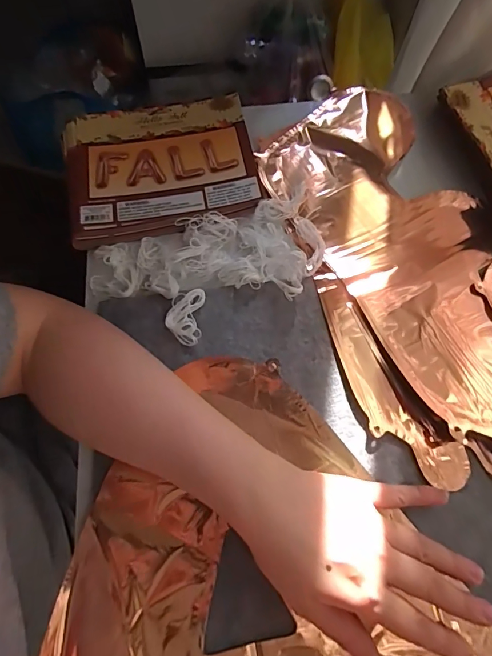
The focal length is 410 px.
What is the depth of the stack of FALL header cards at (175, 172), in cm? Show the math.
Endpoints: (67, 187), (252, 148)
Physical size ≈ 21.3 cm
Size in the image = √((252 − 67)² + (187 − 148)²) = 189 px
Depth = focal length × physical size / size in the image = 410 × 21.3 / 189 = 46.2 cm
